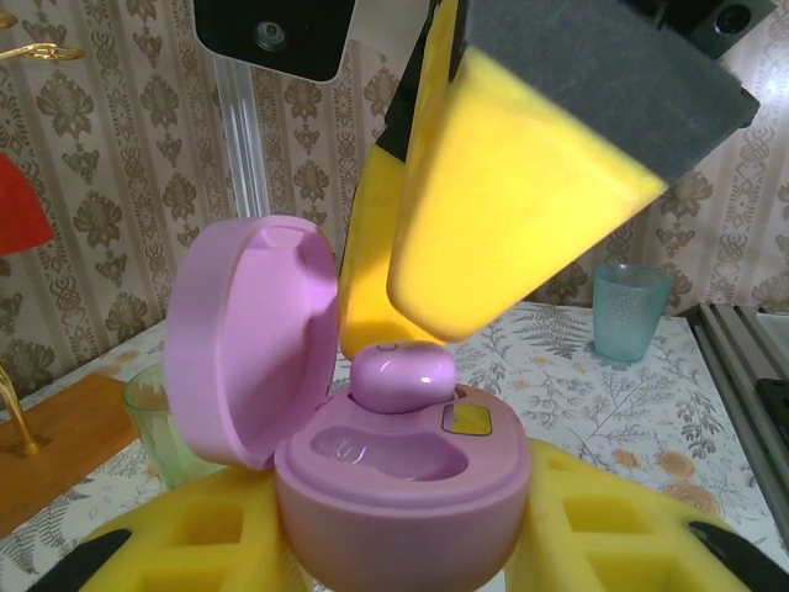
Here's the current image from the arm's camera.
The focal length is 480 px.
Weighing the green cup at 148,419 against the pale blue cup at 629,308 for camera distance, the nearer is the green cup.
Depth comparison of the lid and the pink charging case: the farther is the lid.
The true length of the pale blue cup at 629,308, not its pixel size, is 11.5 centimetres.
